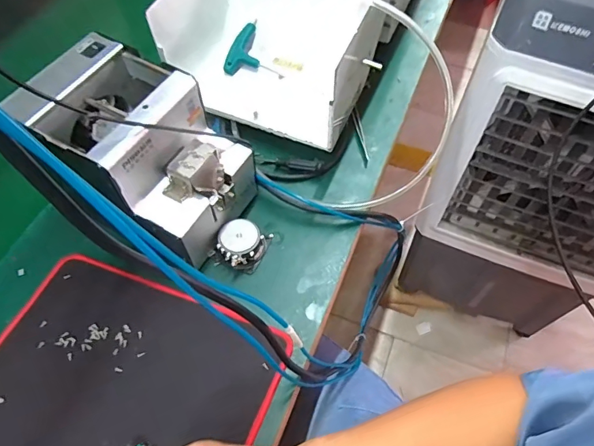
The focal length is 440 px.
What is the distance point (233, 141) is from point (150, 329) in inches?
8.31

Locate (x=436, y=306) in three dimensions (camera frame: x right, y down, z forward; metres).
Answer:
(0.392, 0.235, 1.195)

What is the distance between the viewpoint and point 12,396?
1.340ft

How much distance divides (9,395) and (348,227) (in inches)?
14.56

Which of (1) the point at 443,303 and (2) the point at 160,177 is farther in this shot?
(1) the point at 443,303

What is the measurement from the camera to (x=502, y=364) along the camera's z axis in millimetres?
1141

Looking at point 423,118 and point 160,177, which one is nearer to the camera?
point 160,177

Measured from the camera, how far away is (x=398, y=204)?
1.28 metres

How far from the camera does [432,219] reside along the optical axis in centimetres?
87.2

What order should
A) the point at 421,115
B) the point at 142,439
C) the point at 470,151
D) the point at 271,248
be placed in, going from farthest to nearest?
the point at 421,115, the point at 470,151, the point at 271,248, the point at 142,439

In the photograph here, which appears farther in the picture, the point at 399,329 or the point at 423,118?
the point at 423,118

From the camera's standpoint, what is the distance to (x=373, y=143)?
1.885 ft

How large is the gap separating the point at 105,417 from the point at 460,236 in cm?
72.2

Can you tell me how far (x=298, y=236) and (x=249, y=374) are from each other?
16.2 centimetres

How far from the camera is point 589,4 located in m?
0.51

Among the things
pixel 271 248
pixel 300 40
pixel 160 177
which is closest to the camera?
pixel 160 177

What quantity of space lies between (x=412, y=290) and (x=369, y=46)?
2.651 feet

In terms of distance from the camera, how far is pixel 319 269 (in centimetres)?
49.7

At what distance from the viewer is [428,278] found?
3.814ft

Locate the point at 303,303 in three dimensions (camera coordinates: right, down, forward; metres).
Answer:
(0.008, 0.089, 0.482)

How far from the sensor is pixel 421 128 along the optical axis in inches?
58.85

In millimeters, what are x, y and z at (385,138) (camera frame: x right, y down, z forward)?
(118, -111, 581)

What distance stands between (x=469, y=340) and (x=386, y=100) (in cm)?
82.0
